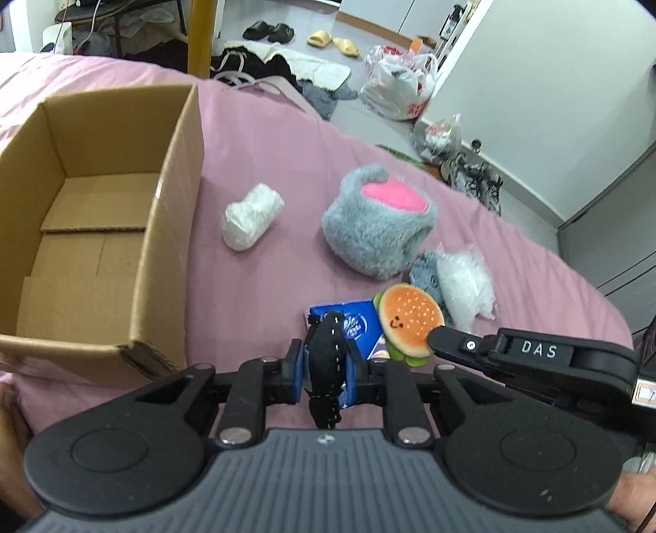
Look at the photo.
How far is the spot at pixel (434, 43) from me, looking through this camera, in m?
1.171 meters
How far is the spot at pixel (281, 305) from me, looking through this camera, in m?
0.213 meters
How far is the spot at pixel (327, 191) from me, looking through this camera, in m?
0.268 meters
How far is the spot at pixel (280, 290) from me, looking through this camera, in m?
0.218 meters
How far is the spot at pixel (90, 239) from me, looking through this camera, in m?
0.189 meters
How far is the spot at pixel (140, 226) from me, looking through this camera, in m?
0.202 meters
